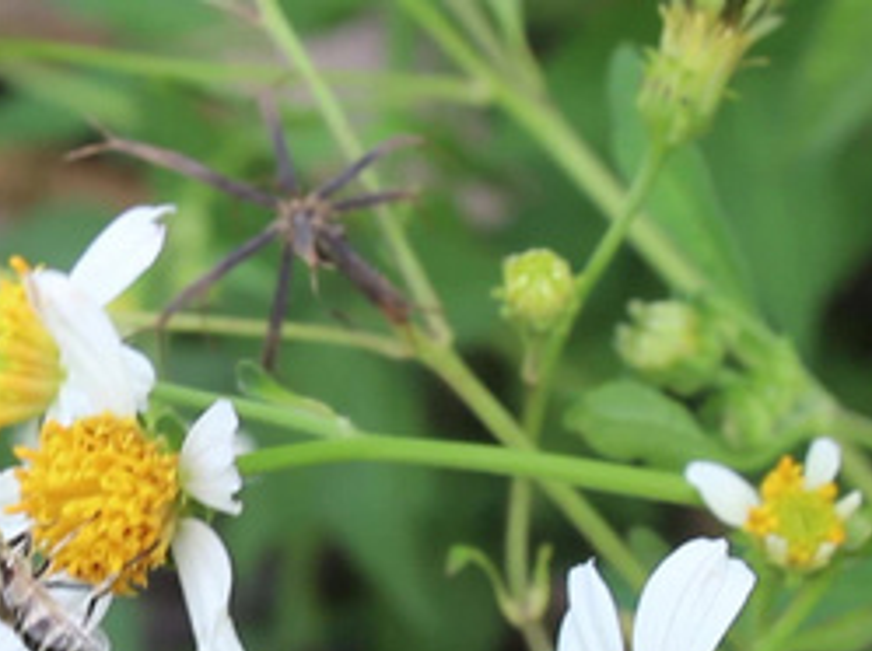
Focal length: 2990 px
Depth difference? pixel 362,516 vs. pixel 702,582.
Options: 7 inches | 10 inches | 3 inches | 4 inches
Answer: 3 inches
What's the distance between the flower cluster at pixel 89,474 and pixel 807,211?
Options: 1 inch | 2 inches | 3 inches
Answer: 3 inches
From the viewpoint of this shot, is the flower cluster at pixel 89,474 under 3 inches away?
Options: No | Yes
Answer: No
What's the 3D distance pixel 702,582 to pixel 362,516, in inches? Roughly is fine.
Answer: 3 inches
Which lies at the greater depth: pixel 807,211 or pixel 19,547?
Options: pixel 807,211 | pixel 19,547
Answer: pixel 807,211
